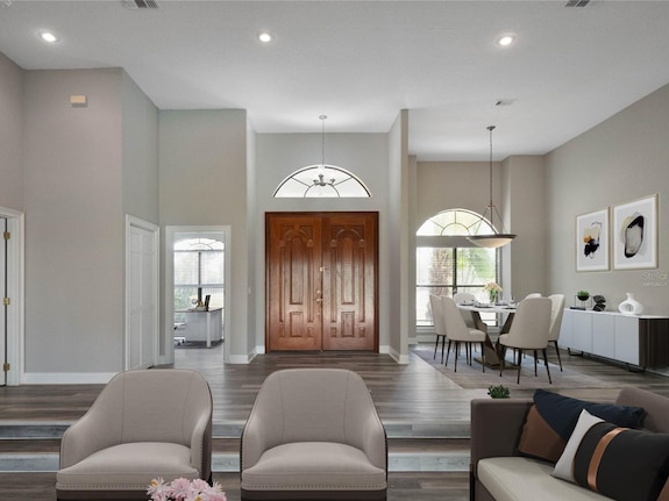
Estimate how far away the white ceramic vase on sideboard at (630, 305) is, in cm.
585.9
